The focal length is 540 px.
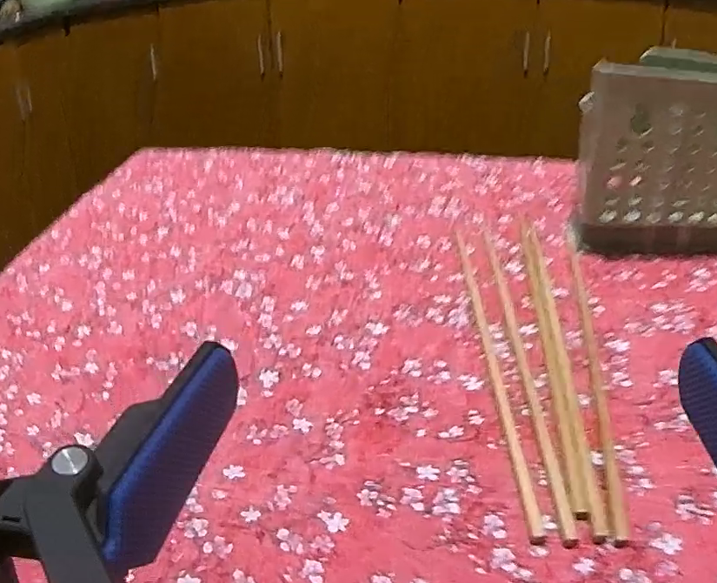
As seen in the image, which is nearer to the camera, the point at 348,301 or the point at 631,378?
the point at 631,378

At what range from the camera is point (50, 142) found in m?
1.522

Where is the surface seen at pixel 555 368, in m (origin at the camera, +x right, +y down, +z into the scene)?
(0.108, 0.046, 0.283)

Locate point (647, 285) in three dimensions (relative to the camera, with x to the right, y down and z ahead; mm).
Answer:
(201, 1, 335)

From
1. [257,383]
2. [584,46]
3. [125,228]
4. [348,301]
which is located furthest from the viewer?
[584,46]

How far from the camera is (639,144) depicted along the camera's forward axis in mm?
314

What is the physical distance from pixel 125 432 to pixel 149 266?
33.7 centimetres

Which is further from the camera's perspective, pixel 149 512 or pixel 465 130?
pixel 465 130

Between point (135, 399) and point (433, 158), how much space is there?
368 mm

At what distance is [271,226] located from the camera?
0.440 m

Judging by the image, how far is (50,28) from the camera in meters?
1.409

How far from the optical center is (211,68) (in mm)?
1490

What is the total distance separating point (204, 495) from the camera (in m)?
0.241

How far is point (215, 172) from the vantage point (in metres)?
0.530

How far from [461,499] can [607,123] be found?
0.251 meters

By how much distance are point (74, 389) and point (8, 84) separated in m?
1.472

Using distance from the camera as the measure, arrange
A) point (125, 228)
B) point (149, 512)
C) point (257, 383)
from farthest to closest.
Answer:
point (125, 228)
point (257, 383)
point (149, 512)

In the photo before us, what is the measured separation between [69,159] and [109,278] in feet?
5.070

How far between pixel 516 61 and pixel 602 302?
122.8 centimetres

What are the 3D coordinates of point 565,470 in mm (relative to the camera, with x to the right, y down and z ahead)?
(94, 89, 232)

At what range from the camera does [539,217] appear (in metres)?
0.420

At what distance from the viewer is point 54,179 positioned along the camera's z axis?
156.9 cm

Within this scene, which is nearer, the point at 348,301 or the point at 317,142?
the point at 348,301
